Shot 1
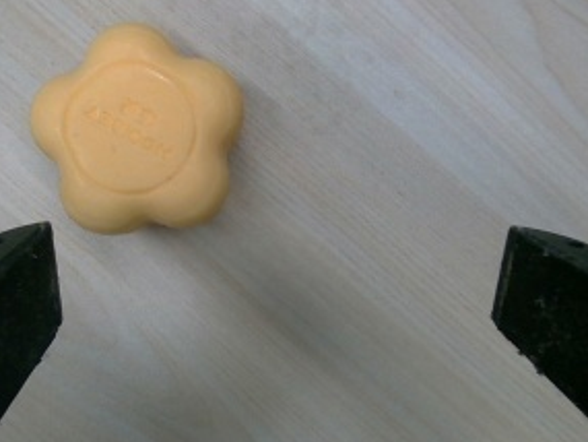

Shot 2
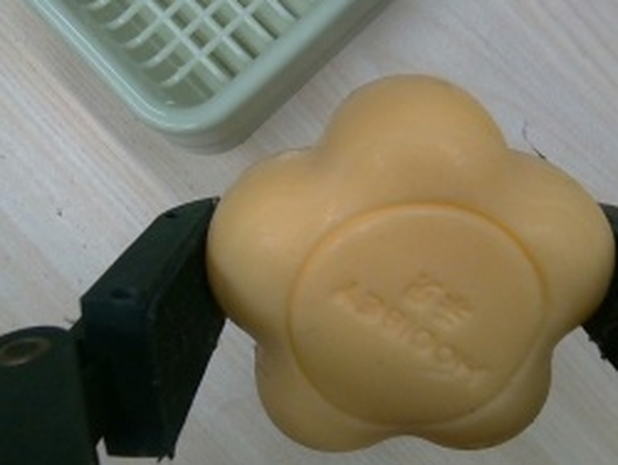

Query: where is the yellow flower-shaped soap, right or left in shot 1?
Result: left
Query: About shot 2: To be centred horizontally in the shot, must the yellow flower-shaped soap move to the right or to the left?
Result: left
